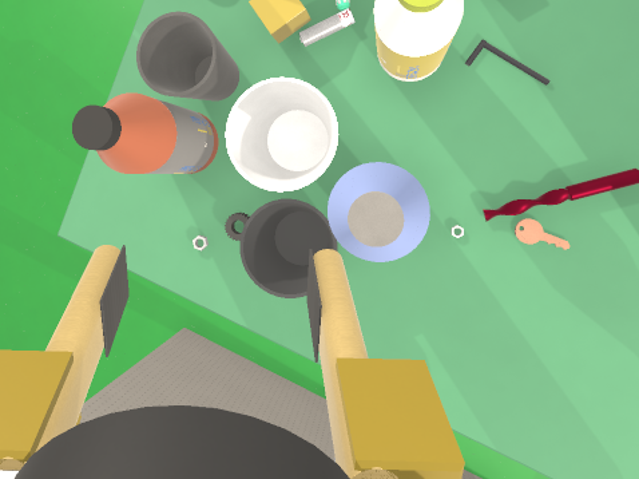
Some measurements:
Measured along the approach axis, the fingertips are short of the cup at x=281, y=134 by 35 centimeters.
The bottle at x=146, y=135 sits 25 centimeters from the gripper's fingertips.
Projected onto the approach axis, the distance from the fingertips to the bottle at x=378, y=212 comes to 13 centimeters.
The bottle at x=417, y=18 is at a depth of 35 centimeters.
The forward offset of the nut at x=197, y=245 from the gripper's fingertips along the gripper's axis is 33 centimeters.
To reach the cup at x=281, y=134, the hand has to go right.
